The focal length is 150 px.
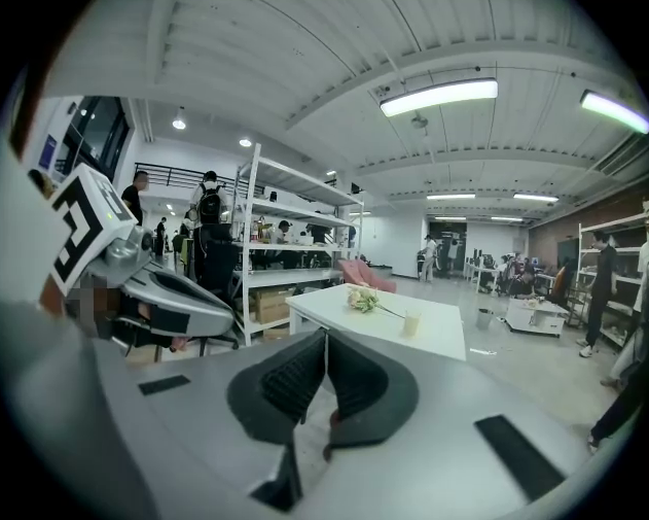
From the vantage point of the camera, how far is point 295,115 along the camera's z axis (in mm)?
1701

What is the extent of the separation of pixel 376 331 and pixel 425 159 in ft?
10.641

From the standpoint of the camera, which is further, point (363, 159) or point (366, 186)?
point (366, 186)

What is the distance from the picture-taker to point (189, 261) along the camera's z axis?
2.164 m

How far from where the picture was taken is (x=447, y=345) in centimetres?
39.6

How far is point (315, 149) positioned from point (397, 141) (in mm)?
1449

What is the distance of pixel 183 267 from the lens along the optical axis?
2.298 metres

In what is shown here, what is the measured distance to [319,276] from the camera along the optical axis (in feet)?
6.982

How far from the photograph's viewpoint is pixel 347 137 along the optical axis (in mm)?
2213

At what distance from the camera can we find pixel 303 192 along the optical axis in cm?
227.0

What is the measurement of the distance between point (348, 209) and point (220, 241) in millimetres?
2441

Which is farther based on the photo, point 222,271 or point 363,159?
point 363,159

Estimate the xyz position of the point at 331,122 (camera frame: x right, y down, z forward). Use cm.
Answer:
(10.3, -208.3, 185.4)

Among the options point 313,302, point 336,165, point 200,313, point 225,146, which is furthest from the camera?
point 225,146

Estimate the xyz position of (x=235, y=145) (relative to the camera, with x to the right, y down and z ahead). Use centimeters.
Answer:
(-374.1, -470.5, 497.8)

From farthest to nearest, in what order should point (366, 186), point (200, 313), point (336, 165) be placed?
point (366, 186)
point (336, 165)
point (200, 313)

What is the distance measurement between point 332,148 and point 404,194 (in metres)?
3.026

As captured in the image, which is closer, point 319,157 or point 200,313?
point 200,313

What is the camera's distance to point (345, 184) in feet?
9.912

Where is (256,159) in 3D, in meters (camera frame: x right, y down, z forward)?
(-0.649, -0.952, 1.237)

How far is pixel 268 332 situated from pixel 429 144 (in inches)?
127.54

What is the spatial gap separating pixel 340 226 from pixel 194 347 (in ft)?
9.063

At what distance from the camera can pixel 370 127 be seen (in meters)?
1.883
